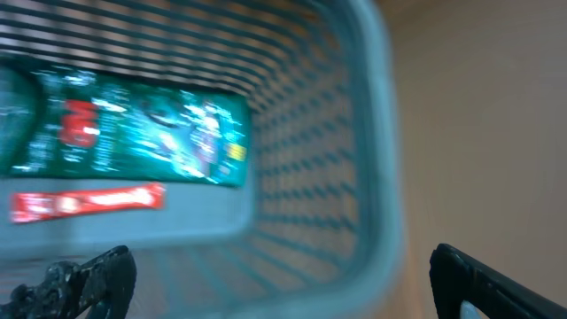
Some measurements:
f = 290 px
The real width of the green packet at (125, 128) is roughly 132 millimetres.
distance from the red-and-white crinkled plastic packet at (36, 206) to the green packet at (125, 128) is roughly 131 millimetres
The red-and-white crinkled plastic packet at (36, 206) sits 328 millimetres from the camera.
